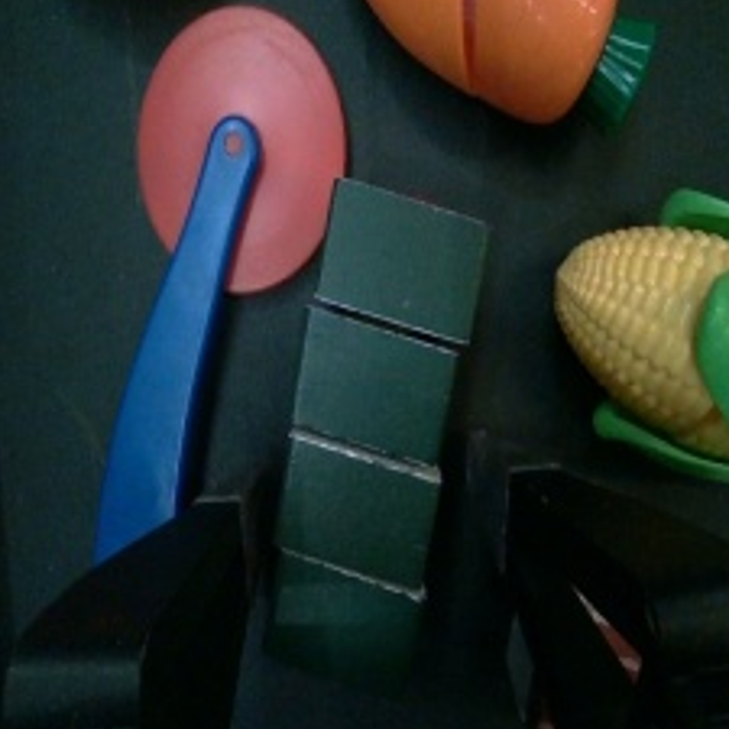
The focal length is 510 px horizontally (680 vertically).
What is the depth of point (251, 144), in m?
0.133
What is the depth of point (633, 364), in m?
0.116
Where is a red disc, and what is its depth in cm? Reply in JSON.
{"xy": [293, 140], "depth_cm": 13.6}
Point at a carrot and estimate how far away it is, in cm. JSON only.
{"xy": [494, 30], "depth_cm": 11.5}
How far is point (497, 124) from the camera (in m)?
0.141
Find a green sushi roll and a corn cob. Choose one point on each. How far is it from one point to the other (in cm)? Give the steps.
Green sushi roll: at (367, 393), depth ≈ 11.6 cm
Corn cob: at (669, 322), depth ≈ 11.0 cm
Gap in the image plane ≈ 6.7 cm
Depth gap = 11.6 - 11.0 = 0.6 cm
Distance = sqrt(gap in the image plane^2 + depth gap^2) = sqrt(6.7^2 + 0.6^2) = 6.7 cm
